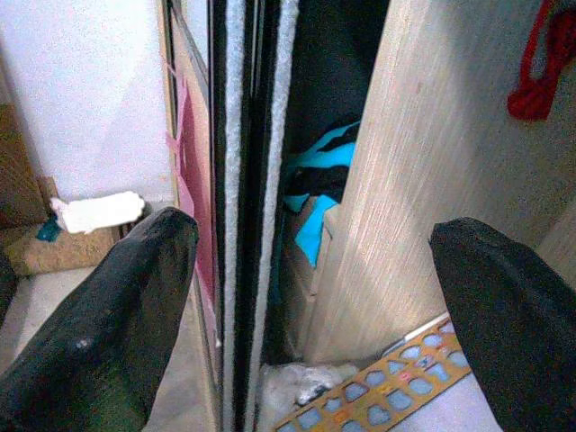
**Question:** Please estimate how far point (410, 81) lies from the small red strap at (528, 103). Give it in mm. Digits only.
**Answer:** 132

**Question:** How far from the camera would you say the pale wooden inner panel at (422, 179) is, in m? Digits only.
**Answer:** 0.401

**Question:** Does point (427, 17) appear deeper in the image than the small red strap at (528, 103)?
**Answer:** no

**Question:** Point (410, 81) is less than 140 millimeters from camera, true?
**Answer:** no

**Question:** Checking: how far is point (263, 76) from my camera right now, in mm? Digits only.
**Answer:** 265

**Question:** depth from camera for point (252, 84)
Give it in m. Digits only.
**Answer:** 0.268

